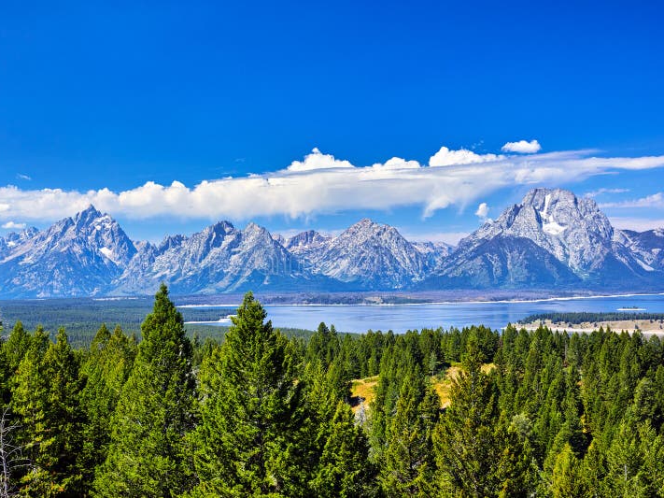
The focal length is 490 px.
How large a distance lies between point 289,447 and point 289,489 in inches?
71.9

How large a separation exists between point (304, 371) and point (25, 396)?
20.6 meters

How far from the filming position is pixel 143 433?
94.8 feet

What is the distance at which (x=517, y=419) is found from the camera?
7322 cm

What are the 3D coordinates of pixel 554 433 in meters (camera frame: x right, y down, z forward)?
(34.46, 28.65, 77.64)

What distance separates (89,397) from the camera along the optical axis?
4542 centimetres

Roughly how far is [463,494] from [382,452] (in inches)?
1244

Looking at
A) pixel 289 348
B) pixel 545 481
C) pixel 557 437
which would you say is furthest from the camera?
pixel 557 437

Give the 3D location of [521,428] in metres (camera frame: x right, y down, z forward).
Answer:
(27.93, 26.54, 73.67)

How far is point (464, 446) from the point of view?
28.9 meters

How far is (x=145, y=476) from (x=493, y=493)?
19.7 meters

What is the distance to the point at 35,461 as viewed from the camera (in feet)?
104

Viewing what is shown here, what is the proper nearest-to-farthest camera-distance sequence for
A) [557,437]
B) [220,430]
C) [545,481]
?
1. [220,430]
2. [545,481]
3. [557,437]

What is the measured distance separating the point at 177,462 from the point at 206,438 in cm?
653

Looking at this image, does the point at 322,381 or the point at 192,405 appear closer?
the point at 192,405

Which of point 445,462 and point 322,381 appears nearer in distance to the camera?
point 445,462

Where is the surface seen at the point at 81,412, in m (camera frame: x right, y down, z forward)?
(-20.76, 13.59, 40.50)

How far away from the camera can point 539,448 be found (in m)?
76.3

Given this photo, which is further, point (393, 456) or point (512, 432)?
point (393, 456)

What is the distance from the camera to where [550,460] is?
62115 millimetres

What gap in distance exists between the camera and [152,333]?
30.2 meters

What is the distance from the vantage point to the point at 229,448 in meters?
22.4

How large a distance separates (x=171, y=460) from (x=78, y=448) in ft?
56.0
